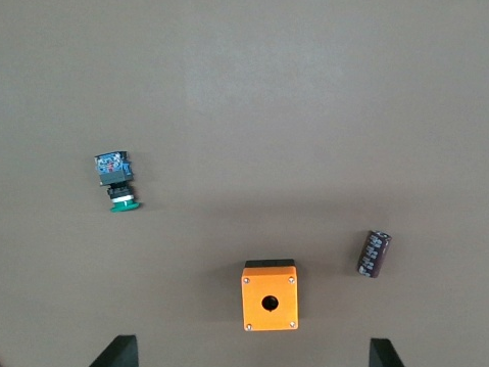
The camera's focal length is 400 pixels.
(1) Would a 40 mm slot accommodate the orange box at (271,296) widthwise? Return a boolean.
Solution: False
